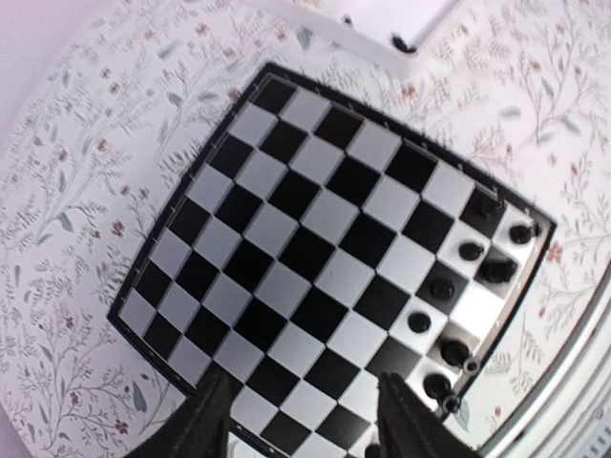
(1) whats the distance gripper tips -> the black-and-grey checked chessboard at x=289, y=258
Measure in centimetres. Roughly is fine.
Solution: 14
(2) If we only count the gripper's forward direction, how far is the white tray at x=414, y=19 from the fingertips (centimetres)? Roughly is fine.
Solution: 26
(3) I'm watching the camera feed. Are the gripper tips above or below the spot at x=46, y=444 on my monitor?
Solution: Above
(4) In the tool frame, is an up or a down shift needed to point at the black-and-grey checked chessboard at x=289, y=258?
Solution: down
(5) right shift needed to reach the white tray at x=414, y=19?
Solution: Yes
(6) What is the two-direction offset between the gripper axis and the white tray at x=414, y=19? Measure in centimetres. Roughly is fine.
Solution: right 11, up 16
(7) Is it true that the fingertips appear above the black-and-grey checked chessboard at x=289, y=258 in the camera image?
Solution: No
